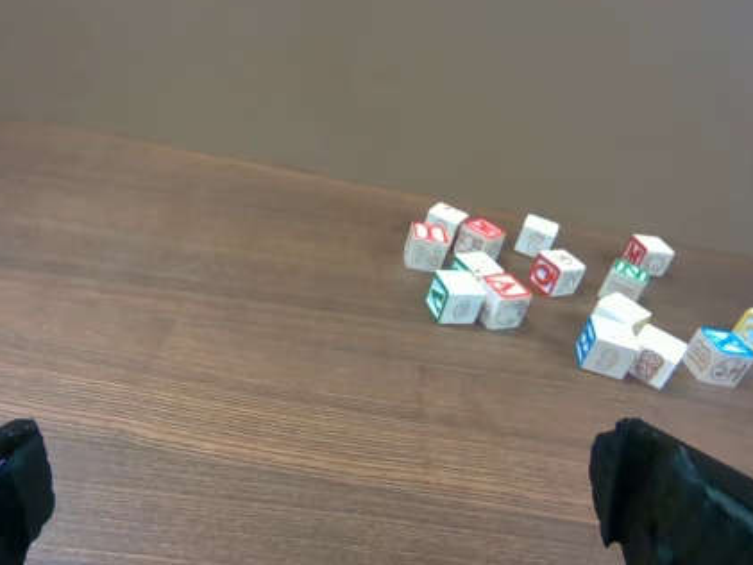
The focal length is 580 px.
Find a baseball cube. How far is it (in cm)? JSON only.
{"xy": [455, 299], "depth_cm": 42.2}
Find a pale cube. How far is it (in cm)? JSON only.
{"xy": [719, 358], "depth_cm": 42.1}
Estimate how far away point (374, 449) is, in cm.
31.7
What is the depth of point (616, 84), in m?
0.57
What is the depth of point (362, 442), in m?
0.32
